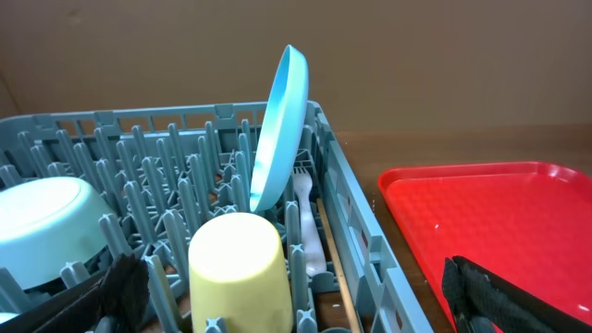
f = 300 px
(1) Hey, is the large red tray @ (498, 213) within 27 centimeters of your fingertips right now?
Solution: no
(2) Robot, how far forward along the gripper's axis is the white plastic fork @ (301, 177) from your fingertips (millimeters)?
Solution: 254
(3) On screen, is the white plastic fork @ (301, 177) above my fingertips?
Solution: yes
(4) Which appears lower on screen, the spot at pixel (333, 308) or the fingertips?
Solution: the spot at pixel (333, 308)
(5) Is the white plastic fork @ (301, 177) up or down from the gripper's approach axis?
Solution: down
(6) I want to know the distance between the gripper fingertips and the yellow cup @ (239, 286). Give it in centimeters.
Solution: 8.5
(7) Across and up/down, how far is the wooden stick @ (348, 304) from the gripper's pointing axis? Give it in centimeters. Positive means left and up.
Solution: -4.4, -14.0
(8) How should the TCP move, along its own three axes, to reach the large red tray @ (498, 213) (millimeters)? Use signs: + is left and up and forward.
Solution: -255, -146, 243
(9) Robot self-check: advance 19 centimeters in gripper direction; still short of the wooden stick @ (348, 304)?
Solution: no
